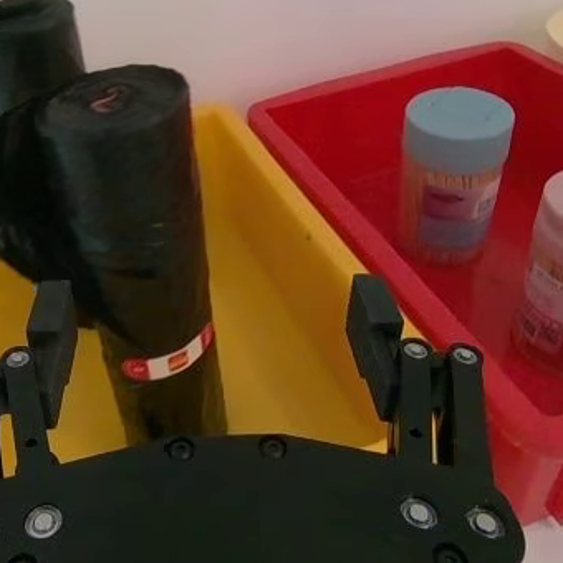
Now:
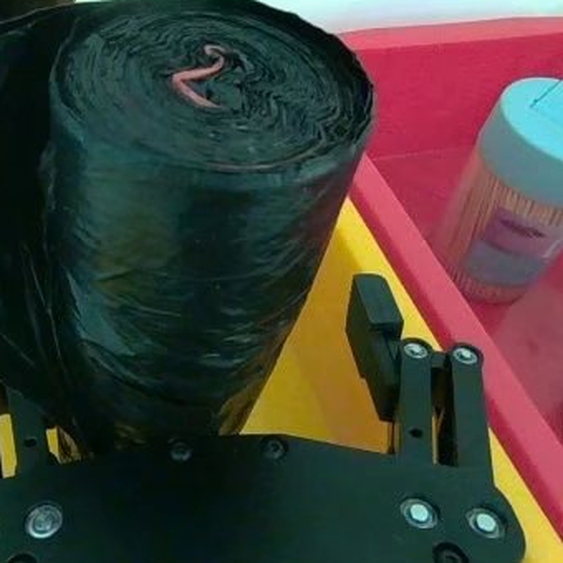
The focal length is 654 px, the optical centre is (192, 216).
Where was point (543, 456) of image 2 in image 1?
[432, 316]
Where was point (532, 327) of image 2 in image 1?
[487, 278]
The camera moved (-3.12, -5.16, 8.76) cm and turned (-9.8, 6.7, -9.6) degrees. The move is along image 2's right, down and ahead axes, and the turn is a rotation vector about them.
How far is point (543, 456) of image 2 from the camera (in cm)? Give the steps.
In image 1: (432, 316)
Lens distortion: small
Corrected for the turn = (432, 316) rotated by (9.8, -6.7, 9.6) degrees = (336, 233)
Shift in y = 233 - 456 = -223 px
Pixels from centre = 233 - 216 = 17 px
Depth = (focal length · move down - pixels from centre · move ahead) / shift = (654 · (-5.16) - 17 · 8.76) / (-223) = (-3374.64 - 148.92) / (-223) = -3523.56 / (-223) = 15.8 cm
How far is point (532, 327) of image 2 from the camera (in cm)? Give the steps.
In image 1: (487, 278)
Lens distortion: small
Corrected for the turn = (487, 278) rotated by (9.8, -6.7, 9.6) degrees = (393, 206)
Shift in x = 393 - 532 = -139 px
Pixels from centre = 393 - 192 = 201 px
Depth = (focal length · move right - pixels from centre · move ahead) / shift = (654 · (-3.12) - 201 · 8.76) / (-139) = (-2040.48 - 1760.76) / (-139) = -3801.24 / (-139) = 27.3 cm
